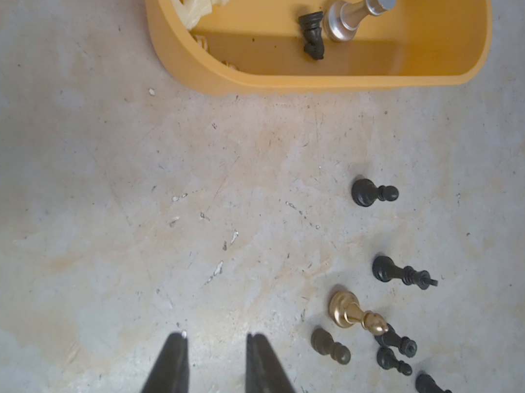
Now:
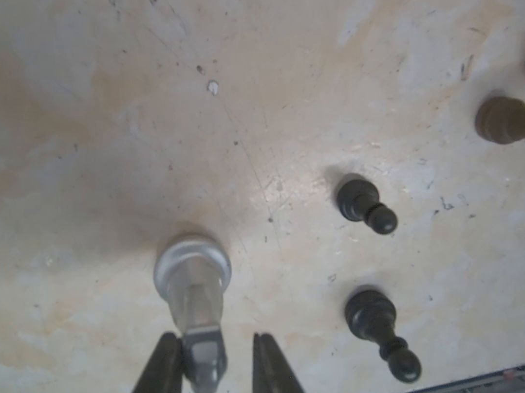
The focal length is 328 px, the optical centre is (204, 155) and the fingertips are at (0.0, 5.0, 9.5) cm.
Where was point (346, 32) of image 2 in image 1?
[248, 302]
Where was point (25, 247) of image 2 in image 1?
out of view
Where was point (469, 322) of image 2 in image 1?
out of view
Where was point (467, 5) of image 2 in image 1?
[299, 287]
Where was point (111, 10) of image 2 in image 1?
[135, 297]
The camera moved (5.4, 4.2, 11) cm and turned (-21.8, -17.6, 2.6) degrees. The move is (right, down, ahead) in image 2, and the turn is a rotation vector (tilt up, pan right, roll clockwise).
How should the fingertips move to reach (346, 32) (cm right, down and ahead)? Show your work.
Same point in image 1: (248, 302)
Lens distortion: small, but non-square pixels can throw off triangulation
Depth by eye ≈ 10.8 cm
Right of the camera ≈ 4.7 cm
Down from the camera ≈ -3.8 cm
Offset = (right, down, depth) - fingertips = (4.7, -3.8, 10.8) - (0.0, 5.0, 9.5) = (4.7, -8.8, 1.3) cm
Between the fingers? no
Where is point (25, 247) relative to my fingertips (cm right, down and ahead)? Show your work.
Same point in image 1: out of view, so can't triangulate
Depth by eye ≈ 12.1 cm
Right of the camera ≈ -6.7 cm
Down from the camera ≈ 3.2 cm
Offset = (right, down, depth) - fingertips = (-6.7, 3.2, 12.1) - (0.0, 5.0, 9.5) = (-6.7, -1.8, 2.6) cm
Between the fingers? no
